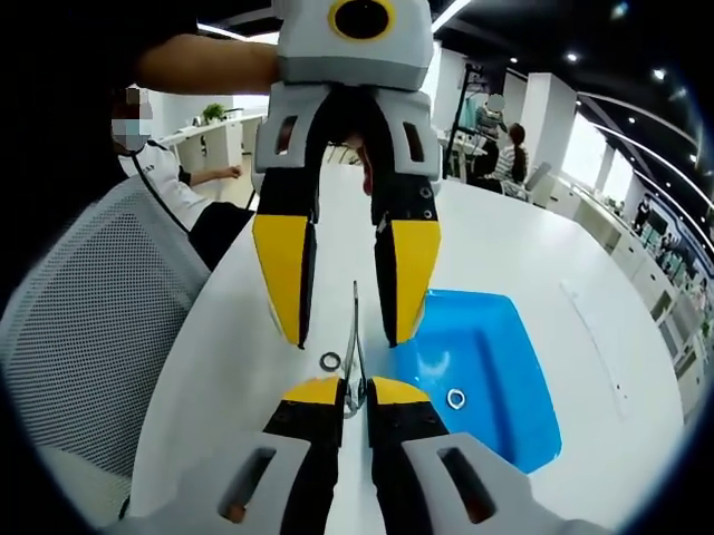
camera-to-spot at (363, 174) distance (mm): 593
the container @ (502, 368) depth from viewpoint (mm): 186
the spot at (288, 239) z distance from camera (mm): 82
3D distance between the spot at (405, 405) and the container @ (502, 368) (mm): 167
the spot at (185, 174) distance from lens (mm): 757
